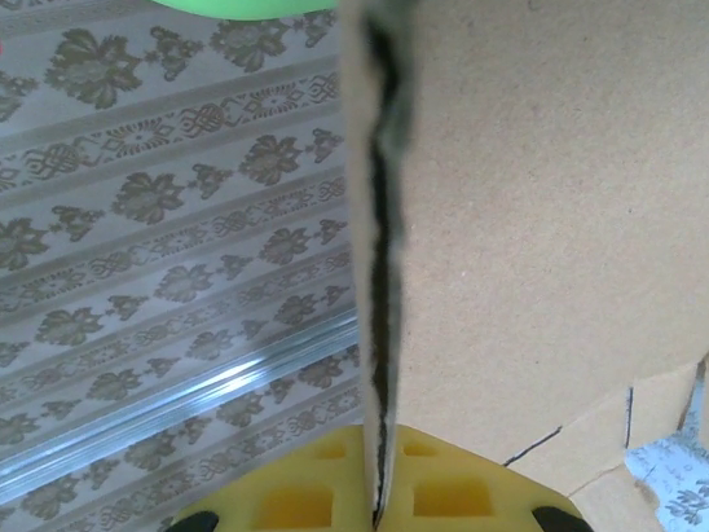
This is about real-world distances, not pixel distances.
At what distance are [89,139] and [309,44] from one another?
0.720 feet

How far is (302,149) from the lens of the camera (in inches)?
22.41

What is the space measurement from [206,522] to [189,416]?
29.91 inches

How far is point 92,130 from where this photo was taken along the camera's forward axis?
448 millimetres

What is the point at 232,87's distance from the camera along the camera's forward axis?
1.574ft

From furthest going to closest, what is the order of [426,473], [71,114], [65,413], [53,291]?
[65,413] > [53,291] > [71,114] > [426,473]

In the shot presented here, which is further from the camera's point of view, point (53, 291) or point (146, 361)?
point (146, 361)

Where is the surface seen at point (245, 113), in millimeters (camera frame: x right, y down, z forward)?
(-109, -152, 505)

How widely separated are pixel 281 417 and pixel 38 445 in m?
0.332

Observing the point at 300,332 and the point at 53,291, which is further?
the point at 300,332

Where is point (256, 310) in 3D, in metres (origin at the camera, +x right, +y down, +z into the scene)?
(-0.140, 0.063, 0.731)

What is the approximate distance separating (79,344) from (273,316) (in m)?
0.257

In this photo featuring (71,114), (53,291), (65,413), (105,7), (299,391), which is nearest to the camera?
(105,7)

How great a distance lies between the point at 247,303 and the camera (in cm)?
71.2

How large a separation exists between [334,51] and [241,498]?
1.636ft

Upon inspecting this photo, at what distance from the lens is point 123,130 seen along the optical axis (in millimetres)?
460

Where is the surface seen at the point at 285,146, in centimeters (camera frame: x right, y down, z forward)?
(-7.6, -13.1, 55.6)

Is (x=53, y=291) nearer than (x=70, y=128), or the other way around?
(x=70, y=128)

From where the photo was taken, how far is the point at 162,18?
0.411 metres

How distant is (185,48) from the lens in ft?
1.429

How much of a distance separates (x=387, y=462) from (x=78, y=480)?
2.583 feet

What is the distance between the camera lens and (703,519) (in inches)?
15.02

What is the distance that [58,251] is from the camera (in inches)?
20.28
